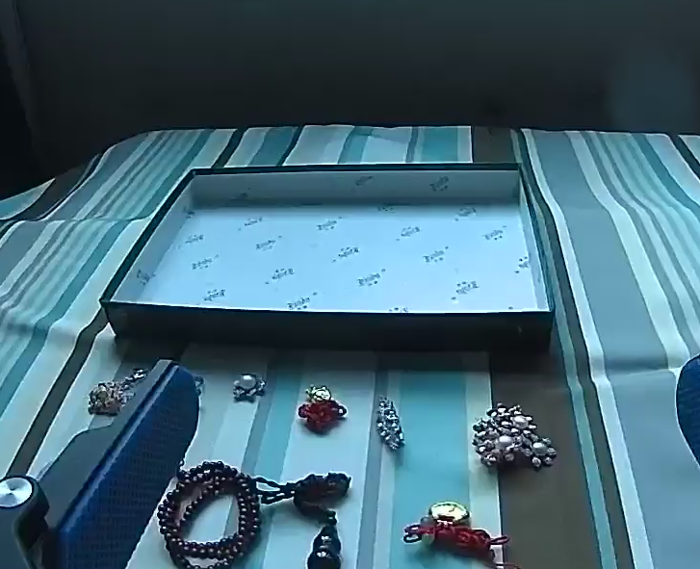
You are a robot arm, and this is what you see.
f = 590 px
The surface at <54, 361> is how far from the surface at <687, 333>, in cm?
Answer:
48.0
What is the depth value of the surface at <54, 361>, in cm?
Answer:
42.5
Along the viewing direction, how far away is the surface at <375, 31>, in cm?
Answer:
87.7
For this image, is the camera closer to the surface at <606, 52> or not, when compared with the surface at <274, 560>?
Answer:
no
